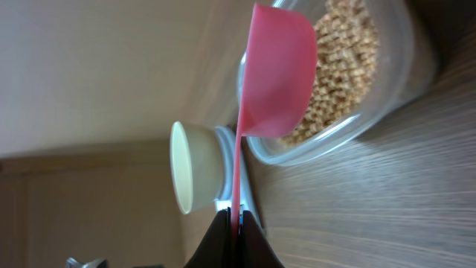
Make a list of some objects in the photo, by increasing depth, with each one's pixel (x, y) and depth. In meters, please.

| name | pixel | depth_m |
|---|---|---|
| clear plastic container | [407, 65] | 0.110 |
| white cup | [197, 168] | 0.372 |
| white plastic stand | [226, 138] | 0.429 |

